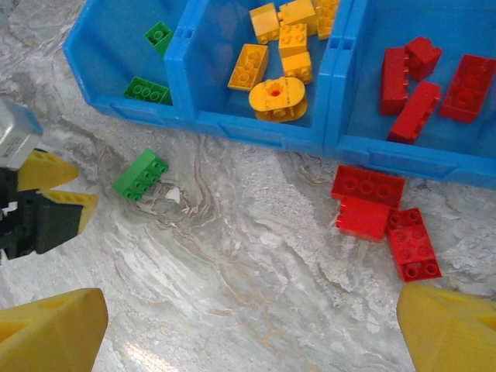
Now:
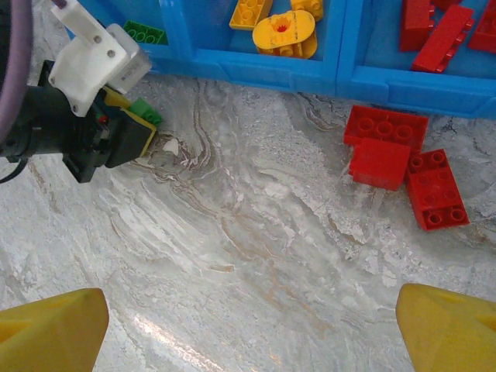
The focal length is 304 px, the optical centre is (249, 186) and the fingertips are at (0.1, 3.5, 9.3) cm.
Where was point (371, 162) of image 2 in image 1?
[356, 218]
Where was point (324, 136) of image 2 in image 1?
[313, 190]
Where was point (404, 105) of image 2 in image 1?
[383, 167]
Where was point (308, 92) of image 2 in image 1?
[299, 151]
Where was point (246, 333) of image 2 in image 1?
out of view
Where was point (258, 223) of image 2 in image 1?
[254, 270]
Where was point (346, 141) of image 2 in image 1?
[333, 197]
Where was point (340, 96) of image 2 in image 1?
[328, 156]
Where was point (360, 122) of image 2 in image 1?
[346, 181]
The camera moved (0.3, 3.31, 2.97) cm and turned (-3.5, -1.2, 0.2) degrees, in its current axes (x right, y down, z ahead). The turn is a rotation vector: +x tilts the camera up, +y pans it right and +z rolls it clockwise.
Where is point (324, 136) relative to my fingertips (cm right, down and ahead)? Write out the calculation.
Match in image 1: (313, 190)
Lens distortion: small
With the camera's turn undone = (313, 190) rotated by (3.5, 1.2, -0.2) degrees = (320, 171)
Parallax in y = 171 - 136 = 35 px
Pixels from centre = 171 - 186 = -15 px
Depth = (focal length * move down - pixels from centre * move ahead) / parallax = (304 * 3.31 - (-15) * 2.97) / 35 = (1006.24 - (-44.55)) / 35 = 1050.79 / 35 = 30.0 cm
Right of the camera = (x - centre x) * depth / focal length = (324 - 249) * 30.0 / 304 = 7.4 cm
Down from the camera = (y - centre y) * depth / focal length = (136 - 186) * 30.0 / 304 = -4.9 cm
Offset = (right, down, depth) - fingertips = (7.4, -4.9, 30.0) - (0.1, 3.5, 9.3) = (7.3, -8.4, 20.7) cm
Would the fingertips close on that exact spot? no
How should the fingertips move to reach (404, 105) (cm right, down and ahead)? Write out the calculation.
Match in image 1: (383, 167)
Lens distortion: small
With the camera's turn undone = (383, 167) rotated by (3.5, 1.2, -0.2) degrees = (391, 148)
Parallax in y = 148 - 105 = 43 px
Pixels from centre = 148 - 186 = -38 px
Depth = (focal length * move down - pixels from centre * move ahead) / parallax = (304 * 3.31 - (-38) * 2.97) / 43 = (1006.24 - (-112.86)) / 43 = 1119.1 / 43 = 26.0 cm
Right of the camera: about 13.4 cm
Down from the camera: about -7.0 cm
Offset = (right, down, depth) - fingertips = (13.4, -7.0, 26.0) - (0.1, 3.5, 9.3) = (13.3, -10.5, 16.7) cm
Would the fingertips close on that exact spot? no
